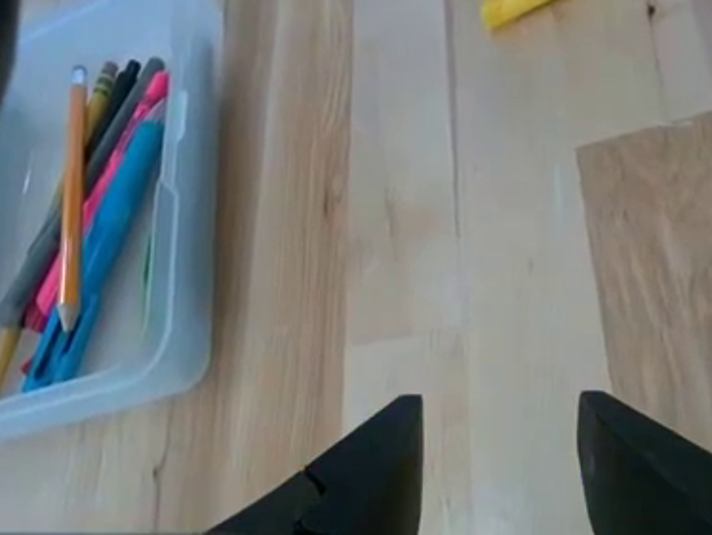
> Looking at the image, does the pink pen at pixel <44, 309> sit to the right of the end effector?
no
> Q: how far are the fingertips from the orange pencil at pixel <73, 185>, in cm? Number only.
26.5
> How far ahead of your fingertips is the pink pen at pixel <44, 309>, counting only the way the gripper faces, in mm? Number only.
148
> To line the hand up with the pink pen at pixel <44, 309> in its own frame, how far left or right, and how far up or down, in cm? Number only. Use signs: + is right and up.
-18.2, -3.0
